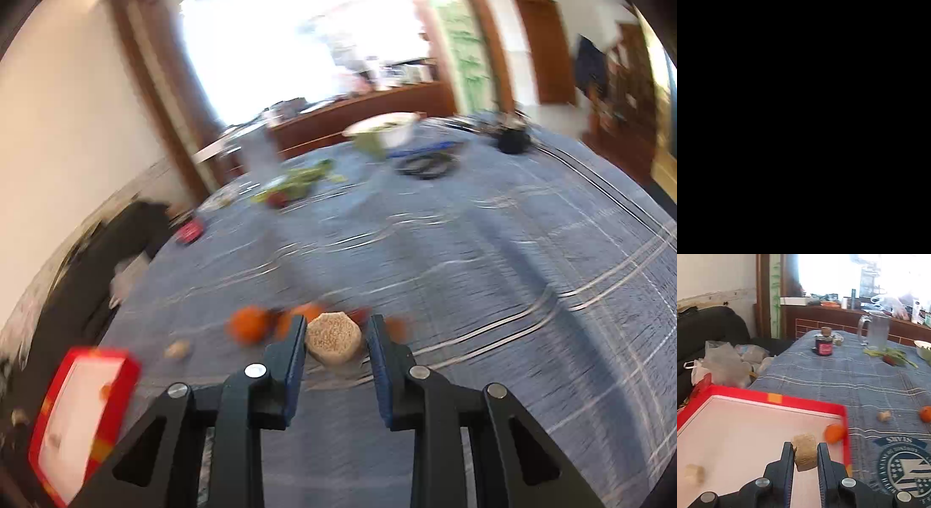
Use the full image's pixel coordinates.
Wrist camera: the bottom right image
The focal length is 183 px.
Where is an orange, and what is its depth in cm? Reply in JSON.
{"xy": [835, 433], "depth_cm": 25.4}
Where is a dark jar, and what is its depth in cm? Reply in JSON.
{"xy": [824, 346], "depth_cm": 55.1}
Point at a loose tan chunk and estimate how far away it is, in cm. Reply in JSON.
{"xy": [884, 415], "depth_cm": 30.9}
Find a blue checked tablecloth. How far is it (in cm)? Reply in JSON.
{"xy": [881, 384], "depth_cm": 43.1}
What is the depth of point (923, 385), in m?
0.42
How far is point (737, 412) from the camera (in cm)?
30.5
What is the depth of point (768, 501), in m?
0.07
